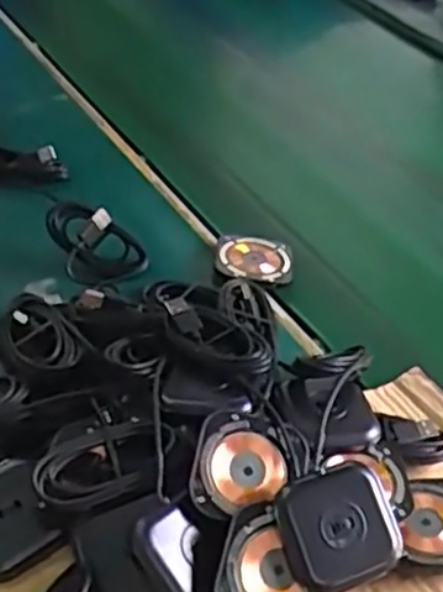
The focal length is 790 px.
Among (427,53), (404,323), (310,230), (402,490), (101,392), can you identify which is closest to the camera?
(402,490)

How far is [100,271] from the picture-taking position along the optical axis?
1.926 feet

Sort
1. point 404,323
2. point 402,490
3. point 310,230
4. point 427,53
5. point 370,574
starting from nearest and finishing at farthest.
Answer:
1. point 370,574
2. point 402,490
3. point 404,323
4. point 310,230
5. point 427,53

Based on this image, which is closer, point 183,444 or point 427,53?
point 183,444

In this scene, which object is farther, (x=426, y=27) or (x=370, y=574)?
(x=426, y=27)

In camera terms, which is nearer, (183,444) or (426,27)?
(183,444)

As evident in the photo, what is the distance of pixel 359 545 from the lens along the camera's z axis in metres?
0.38

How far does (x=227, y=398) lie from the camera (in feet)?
1.45

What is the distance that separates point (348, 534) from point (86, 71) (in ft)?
3.58

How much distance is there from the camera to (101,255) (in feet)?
1.99

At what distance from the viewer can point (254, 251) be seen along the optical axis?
61.1cm

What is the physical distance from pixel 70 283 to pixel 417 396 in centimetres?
26.4

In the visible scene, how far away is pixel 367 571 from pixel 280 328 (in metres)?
0.20

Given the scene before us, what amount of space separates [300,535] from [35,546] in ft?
0.47

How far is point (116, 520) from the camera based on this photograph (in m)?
0.41

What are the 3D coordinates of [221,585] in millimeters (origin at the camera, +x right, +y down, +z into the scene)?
(0, 140, 375)

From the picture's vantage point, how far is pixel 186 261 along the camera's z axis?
0.62 meters

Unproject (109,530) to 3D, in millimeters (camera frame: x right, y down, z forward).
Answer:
(-57, 120, 403)

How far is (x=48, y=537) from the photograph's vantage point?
42.4 centimetres

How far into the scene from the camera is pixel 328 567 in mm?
378

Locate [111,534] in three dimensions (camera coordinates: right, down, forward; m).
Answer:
(-0.055, 0.121, 0.401)

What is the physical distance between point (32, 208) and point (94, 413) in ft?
0.84

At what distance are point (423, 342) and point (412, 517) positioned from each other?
0.686 ft
